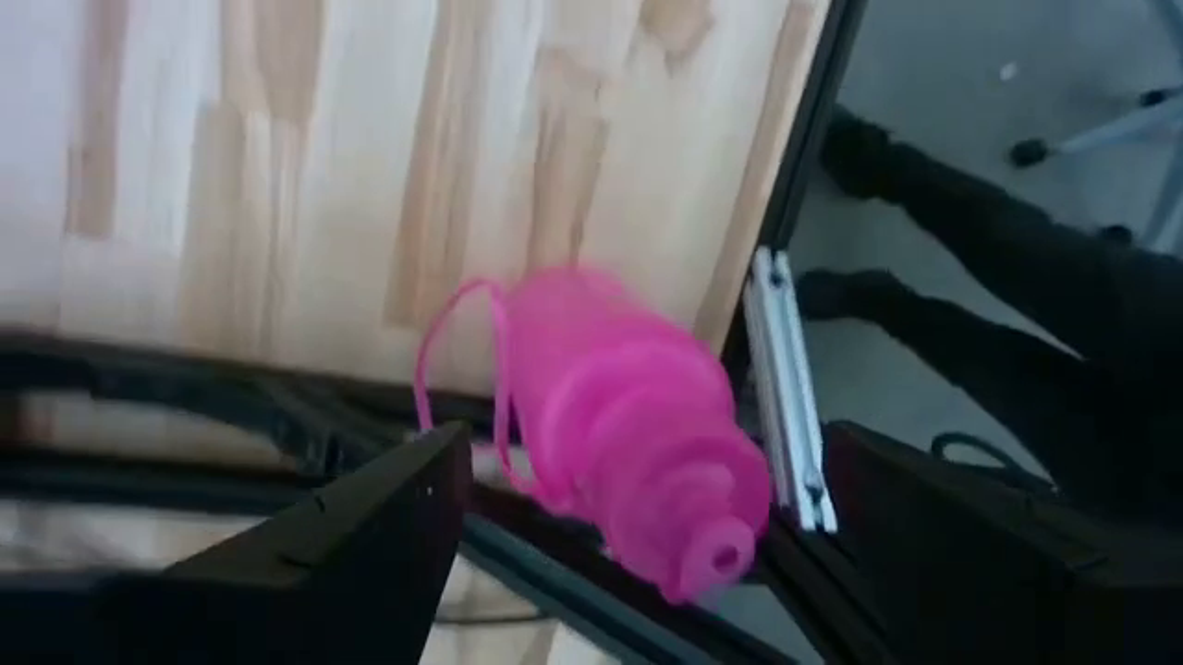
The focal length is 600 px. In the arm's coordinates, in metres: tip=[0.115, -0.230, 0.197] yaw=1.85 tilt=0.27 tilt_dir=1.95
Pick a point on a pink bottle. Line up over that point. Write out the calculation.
Pink bottle: at (629, 435)
Where the gripper would land: (508, 249)
Error right in the picture ≈ 0.013 m
Error up in the picture ≈ -0.027 m
Picture right, in the arm's axes = (cos(yaw), sin(yaw)) = (cos(1.85), sin(1.85)) = (-0.276, 0.961)
Picture up, in the arm's axes = (-sin(yaw), cos(yaw)) = (-0.961, -0.276)
Move = error right × picture right + error up × picture up = 0.013 × (-0.276, 0.961) + (-0.027) × (-0.961, -0.276) = (0.022, 0.020) m
Target = tip + move = (0.115, -0.230) + (0.022, 0.020) = (0.137, -0.210) m
Distance to move = √(0.022² + 0.020²) = 0.030 m
Lined up to begin with (within 0.02 m)? 0.030 ≥ 0.02, so no
